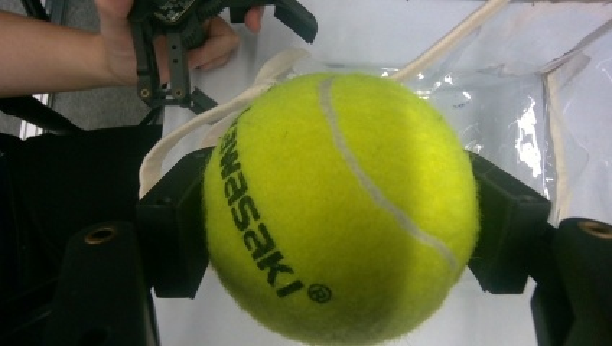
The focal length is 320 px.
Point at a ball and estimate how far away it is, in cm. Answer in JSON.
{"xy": [341, 205], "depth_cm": 6.2}
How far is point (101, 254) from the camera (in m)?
0.064
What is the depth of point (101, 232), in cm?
7.2
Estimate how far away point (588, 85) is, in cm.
29.3
